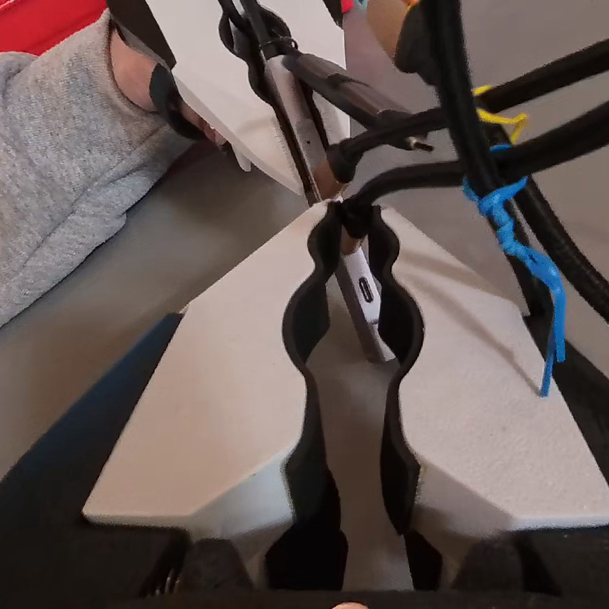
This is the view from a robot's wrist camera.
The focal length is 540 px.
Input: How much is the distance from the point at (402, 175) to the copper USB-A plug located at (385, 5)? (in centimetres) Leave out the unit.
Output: 3.4
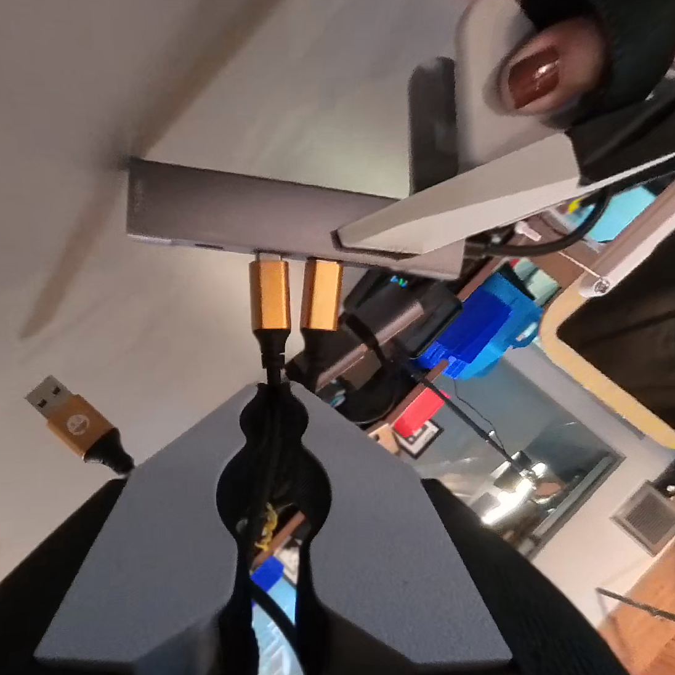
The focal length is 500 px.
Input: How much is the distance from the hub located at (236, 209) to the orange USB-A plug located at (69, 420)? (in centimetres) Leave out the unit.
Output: 7.8
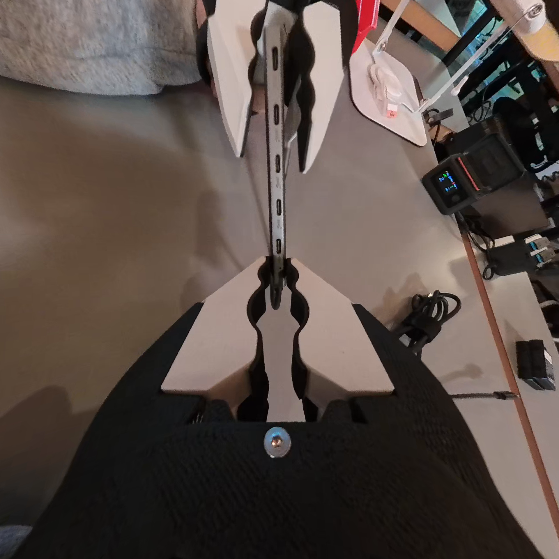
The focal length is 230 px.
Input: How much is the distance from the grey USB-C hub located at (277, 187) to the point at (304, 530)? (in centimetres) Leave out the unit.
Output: 12.2
